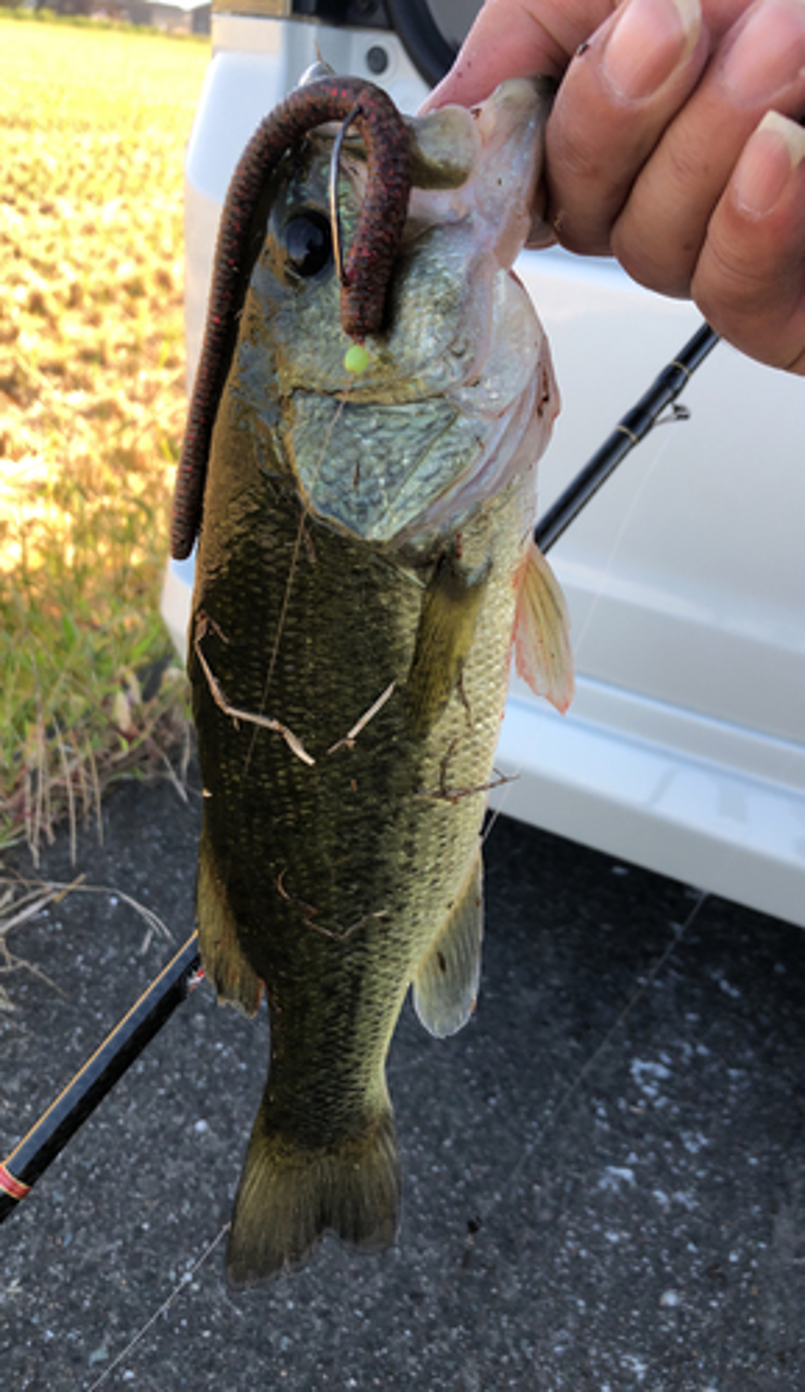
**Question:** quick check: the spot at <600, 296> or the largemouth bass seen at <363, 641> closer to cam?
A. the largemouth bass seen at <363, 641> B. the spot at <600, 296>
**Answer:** A

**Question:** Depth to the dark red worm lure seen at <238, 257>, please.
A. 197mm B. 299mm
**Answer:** B

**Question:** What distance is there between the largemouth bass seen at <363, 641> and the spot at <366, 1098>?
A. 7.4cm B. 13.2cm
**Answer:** B

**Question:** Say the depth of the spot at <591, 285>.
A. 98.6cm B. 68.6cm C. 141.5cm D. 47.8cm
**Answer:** D

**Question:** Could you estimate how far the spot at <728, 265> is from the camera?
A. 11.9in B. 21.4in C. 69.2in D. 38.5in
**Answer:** A

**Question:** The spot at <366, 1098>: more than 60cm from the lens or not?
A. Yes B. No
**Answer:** B

